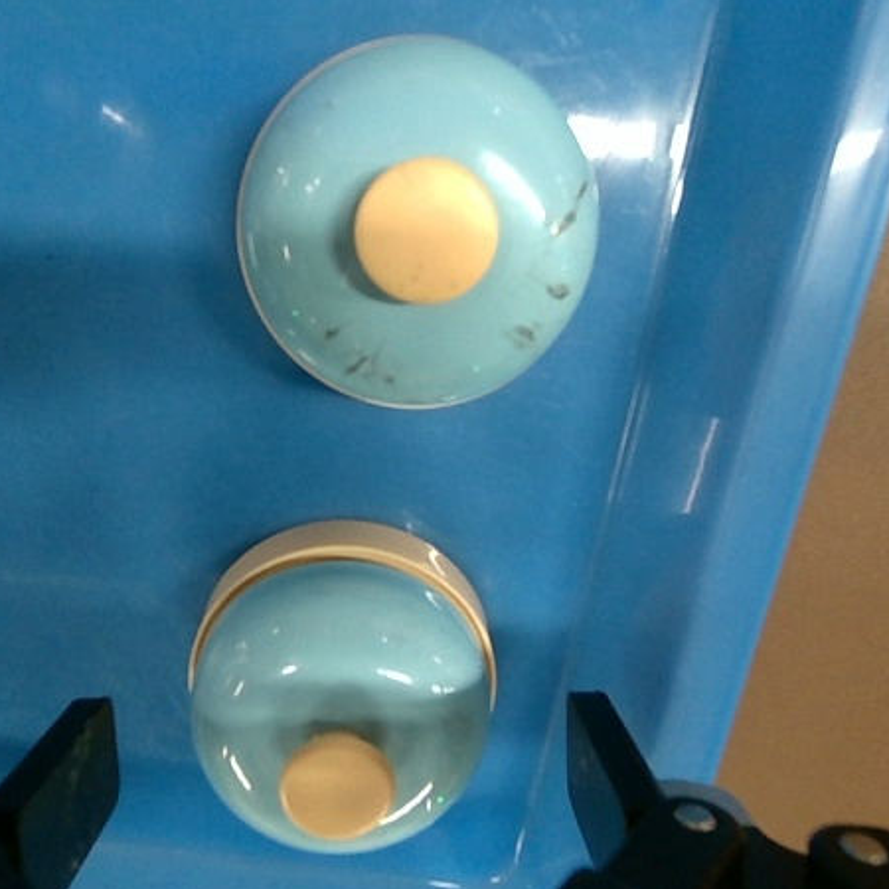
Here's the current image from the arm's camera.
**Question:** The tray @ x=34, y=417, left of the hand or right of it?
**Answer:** Left, that's it.

